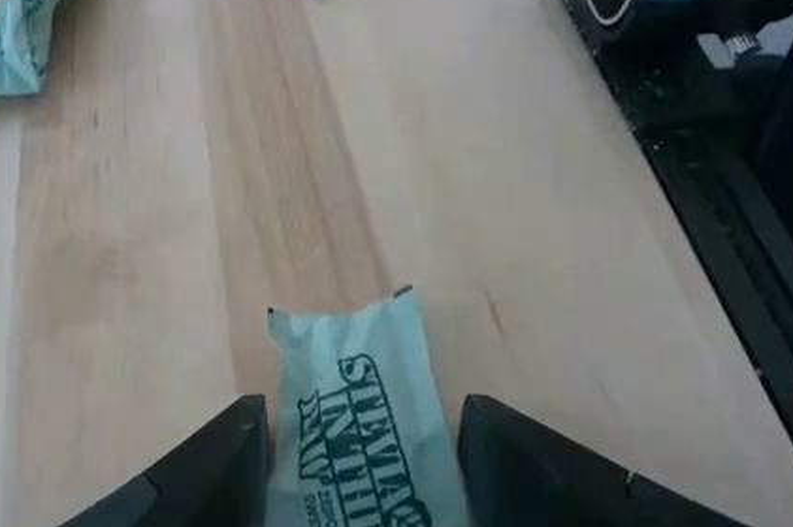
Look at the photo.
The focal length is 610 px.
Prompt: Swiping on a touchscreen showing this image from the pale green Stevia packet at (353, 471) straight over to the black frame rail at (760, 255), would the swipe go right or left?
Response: Right.

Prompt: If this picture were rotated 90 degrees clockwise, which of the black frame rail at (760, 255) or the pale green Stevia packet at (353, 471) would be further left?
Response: The pale green Stevia packet.

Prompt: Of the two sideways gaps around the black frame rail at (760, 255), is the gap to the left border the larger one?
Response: Yes.

